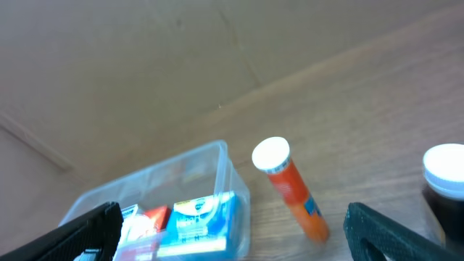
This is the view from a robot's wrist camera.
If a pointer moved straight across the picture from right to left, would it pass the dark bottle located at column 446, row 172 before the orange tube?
yes
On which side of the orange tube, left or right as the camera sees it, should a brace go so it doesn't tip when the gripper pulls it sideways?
left
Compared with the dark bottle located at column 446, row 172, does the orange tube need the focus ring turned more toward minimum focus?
no
